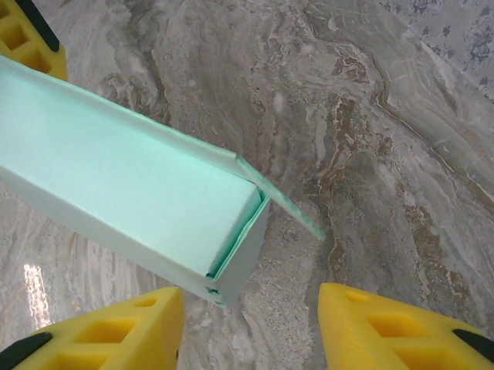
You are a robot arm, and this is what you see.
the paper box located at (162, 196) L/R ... Left.
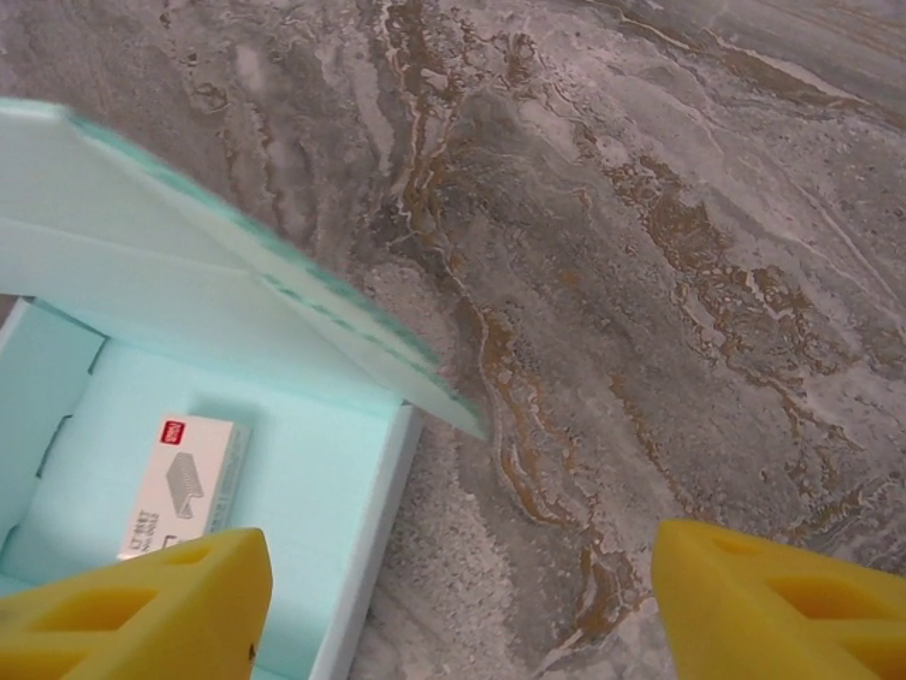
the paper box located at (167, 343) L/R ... Left.
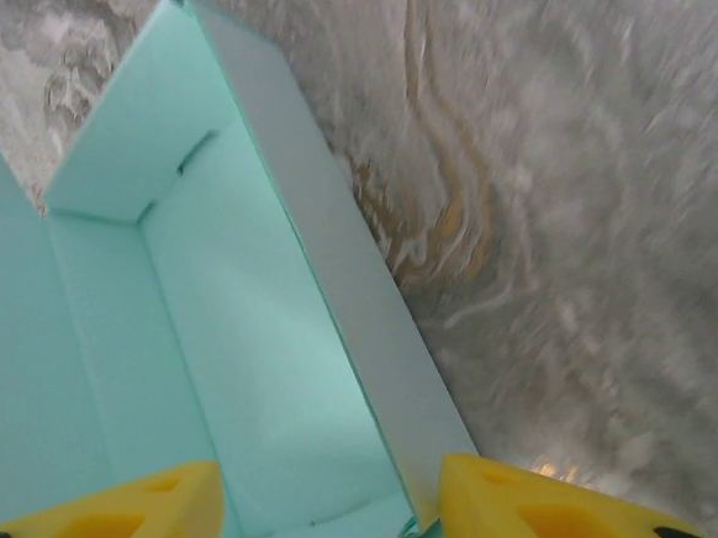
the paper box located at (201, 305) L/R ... Left.
